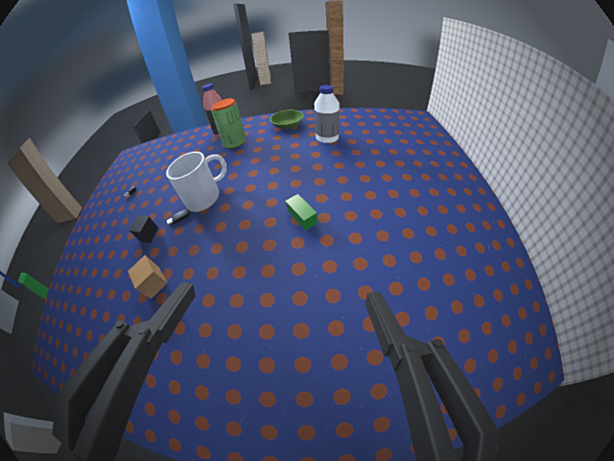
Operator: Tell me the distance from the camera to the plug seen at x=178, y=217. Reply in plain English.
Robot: I'd estimate 16.3 inches.
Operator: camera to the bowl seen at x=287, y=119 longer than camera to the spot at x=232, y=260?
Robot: yes
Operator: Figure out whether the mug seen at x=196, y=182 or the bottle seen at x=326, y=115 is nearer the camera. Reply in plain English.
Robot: The mug sits closer.
